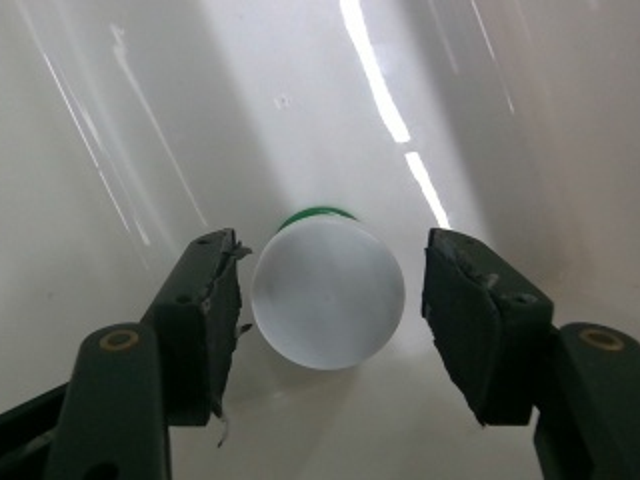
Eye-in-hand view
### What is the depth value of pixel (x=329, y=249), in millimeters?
93 millimeters.

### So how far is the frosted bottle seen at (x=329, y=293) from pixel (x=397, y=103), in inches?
That's roughly 4 inches.

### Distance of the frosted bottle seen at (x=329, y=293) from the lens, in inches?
Looks like 4 inches.

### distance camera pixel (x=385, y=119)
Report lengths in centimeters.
I'd say 16 centimeters.

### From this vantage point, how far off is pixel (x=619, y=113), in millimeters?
That's 146 millimeters.

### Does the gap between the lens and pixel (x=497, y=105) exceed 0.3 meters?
no

